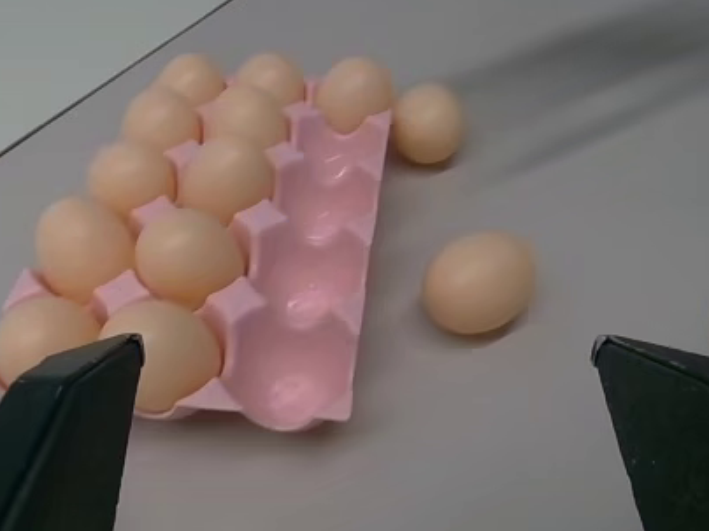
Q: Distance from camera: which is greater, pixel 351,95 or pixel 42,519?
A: pixel 351,95
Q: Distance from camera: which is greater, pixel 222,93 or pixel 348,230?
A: pixel 222,93
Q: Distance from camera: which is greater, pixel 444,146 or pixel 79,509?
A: pixel 444,146
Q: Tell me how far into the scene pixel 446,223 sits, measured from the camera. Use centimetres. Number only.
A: 32.6
